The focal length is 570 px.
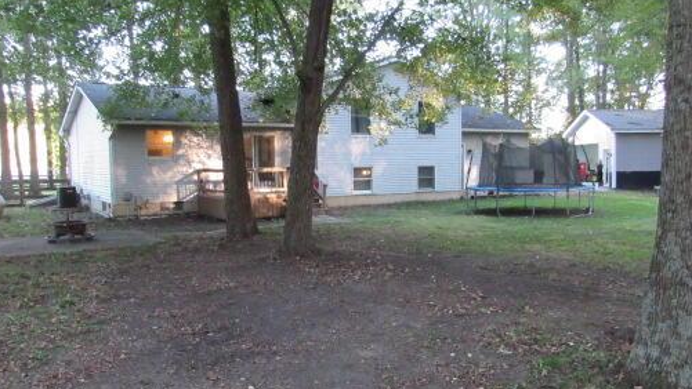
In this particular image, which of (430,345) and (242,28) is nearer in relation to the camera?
(430,345)

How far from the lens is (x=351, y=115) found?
68.3 ft

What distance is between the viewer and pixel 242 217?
1142 centimetres

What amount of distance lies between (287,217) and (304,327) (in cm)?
374

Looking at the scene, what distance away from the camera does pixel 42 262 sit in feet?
31.9

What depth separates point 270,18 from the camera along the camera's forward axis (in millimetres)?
11370

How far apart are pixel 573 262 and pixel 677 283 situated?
5237 millimetres

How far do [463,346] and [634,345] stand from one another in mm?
1425

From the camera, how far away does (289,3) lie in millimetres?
11426

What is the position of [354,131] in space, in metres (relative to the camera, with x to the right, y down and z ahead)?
(0.31, -2.30, 21.01)

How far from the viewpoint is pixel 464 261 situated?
9048 mm

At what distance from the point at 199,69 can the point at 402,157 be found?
1089 cm

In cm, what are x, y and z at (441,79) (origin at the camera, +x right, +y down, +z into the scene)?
(215, -259, 1289)

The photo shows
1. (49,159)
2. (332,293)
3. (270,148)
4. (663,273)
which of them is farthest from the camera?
(49,159)

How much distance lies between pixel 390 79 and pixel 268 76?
8.82 meters

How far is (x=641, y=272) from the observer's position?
8014 millimetres

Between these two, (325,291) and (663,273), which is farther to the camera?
(325,291)

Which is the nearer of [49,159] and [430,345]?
[430,345]

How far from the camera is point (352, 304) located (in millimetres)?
6462

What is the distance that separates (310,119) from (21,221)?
38.8ft

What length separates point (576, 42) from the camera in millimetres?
39449

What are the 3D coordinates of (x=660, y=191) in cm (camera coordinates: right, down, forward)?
(216, -2, 388)

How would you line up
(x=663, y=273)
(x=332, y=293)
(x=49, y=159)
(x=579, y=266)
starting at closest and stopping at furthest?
(x=663, y=273) < (x=332, y=293) < (x=579, y=266) < (x=49, y=159)
